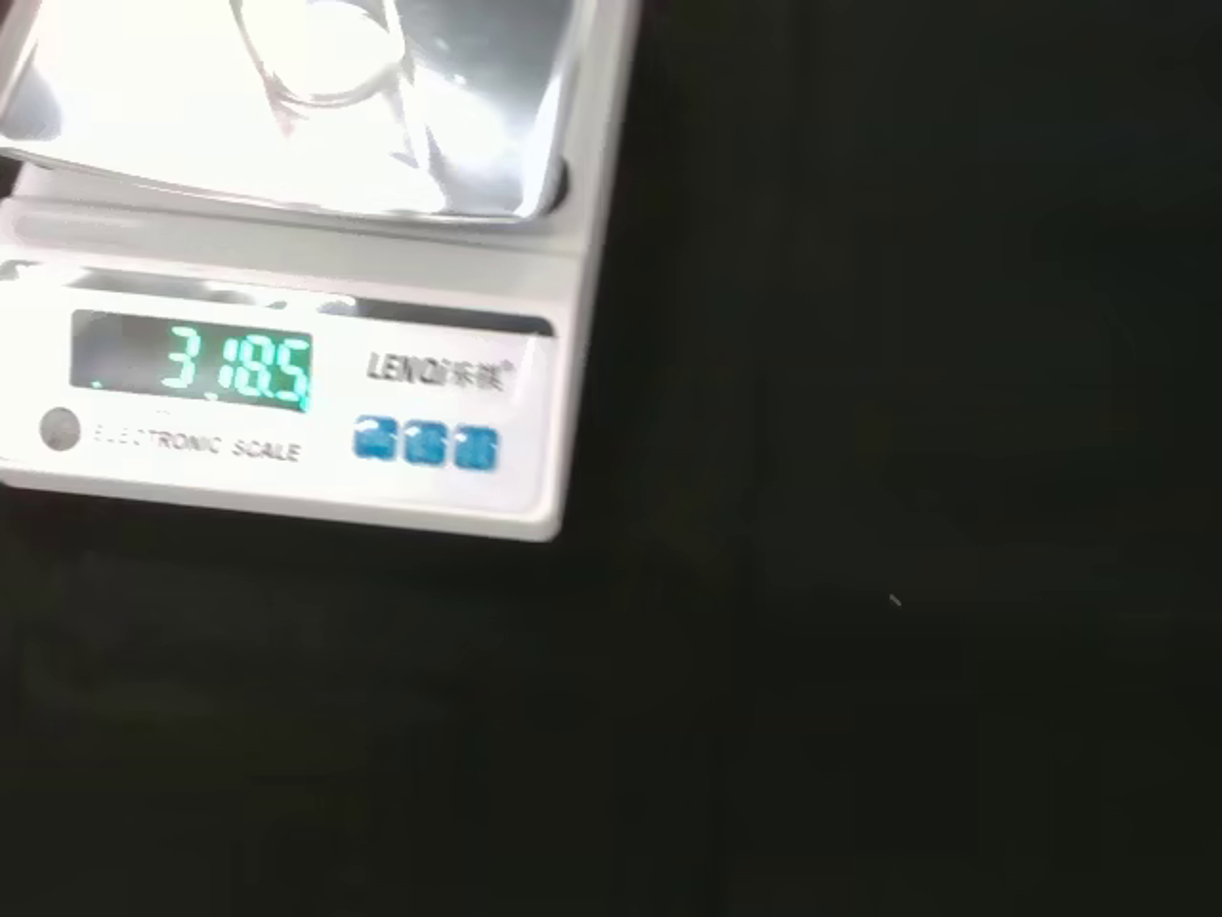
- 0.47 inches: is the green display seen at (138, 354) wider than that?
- Yes
